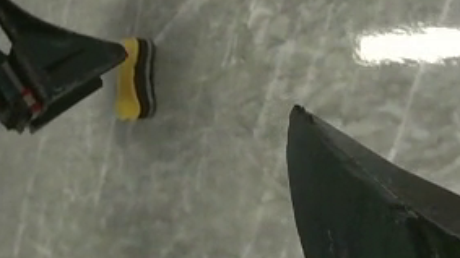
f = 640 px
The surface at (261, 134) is 0 mm above the table.
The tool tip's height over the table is 260 mm.
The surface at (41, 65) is 122 mm above the table.
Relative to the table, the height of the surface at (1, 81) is 143 mm.
